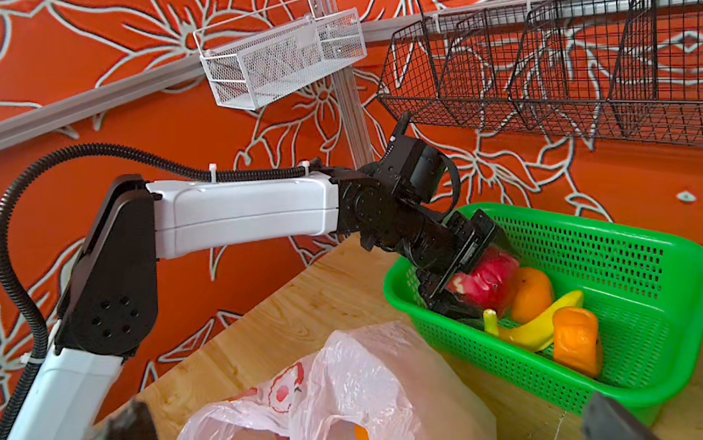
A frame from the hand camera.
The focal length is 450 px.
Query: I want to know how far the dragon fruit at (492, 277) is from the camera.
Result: 0.572 meters.
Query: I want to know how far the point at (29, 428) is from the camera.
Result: 0.373 meters.
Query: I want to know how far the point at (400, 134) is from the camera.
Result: 0.546 meters.
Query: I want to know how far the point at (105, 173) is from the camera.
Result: 0.713 meters.
